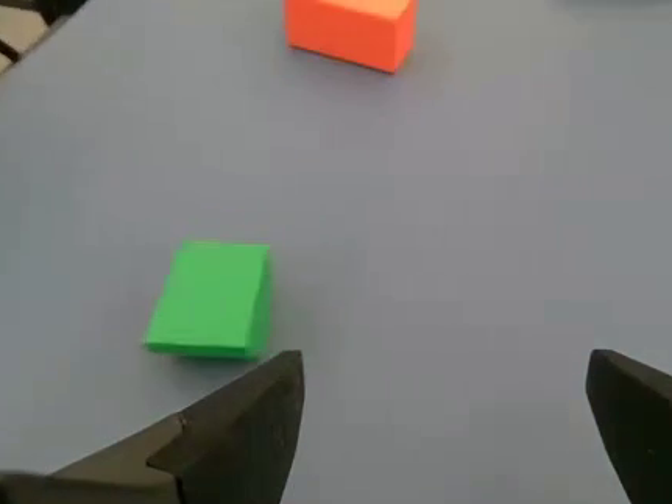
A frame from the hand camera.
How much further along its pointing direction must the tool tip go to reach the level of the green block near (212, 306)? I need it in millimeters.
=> about 42 mm
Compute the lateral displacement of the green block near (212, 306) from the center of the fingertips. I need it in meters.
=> left 0.065 m
